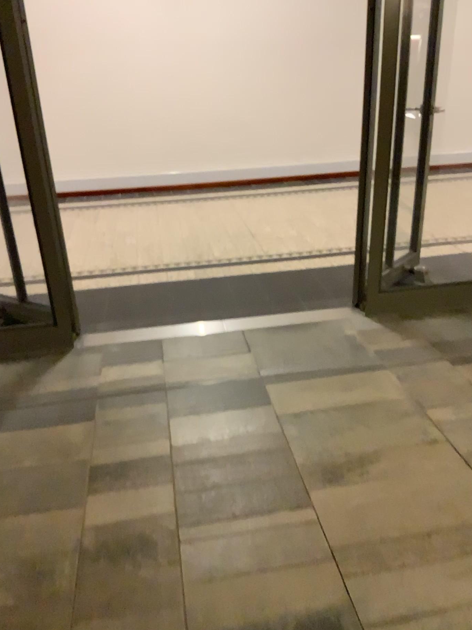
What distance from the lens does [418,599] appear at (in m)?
1.52

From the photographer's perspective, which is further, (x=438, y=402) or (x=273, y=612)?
(x=438, y=402)

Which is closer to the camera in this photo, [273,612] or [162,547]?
[273,612]

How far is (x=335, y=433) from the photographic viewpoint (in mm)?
2215

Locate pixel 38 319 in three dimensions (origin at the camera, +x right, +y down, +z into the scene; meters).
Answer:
(-1.14, 0.03, 3.20)

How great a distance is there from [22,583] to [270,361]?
1.51 m

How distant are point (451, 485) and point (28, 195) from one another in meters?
2.30

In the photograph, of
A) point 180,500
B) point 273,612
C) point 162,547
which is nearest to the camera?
point 273,612

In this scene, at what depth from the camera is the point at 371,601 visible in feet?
4.99

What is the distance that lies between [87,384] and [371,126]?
6.34ft

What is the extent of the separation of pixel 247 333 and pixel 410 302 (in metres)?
0.97

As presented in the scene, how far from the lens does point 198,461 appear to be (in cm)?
208

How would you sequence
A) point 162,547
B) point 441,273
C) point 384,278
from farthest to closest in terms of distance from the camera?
point 441,273
point 384,278
point 162,547

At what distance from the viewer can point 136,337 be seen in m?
3.07

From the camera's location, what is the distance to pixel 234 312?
334 centimetres

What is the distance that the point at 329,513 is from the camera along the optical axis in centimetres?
182

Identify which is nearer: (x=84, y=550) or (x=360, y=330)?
(x=84, y=550)

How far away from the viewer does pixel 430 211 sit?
15.4ft

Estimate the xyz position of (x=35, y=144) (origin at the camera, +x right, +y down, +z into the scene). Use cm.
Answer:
(-96, -82, 266)

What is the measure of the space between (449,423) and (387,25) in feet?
6.03

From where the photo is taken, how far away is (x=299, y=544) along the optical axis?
1.71 metres

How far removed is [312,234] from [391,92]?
1.96 metres

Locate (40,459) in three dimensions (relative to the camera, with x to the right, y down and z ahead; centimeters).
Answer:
(-75, 56, 214)
